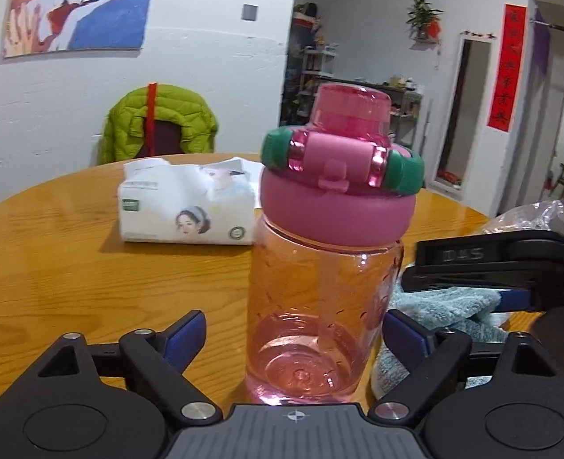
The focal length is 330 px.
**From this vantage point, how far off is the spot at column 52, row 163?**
roughly 123.2 cm

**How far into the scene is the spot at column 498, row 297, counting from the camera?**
roughly 22.9 cm

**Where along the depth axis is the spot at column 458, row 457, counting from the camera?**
roughly 4.1 cm

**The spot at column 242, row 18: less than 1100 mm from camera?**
no

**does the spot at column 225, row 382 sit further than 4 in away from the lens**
yes

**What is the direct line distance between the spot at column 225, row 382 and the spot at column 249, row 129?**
roughly 171.5 cm

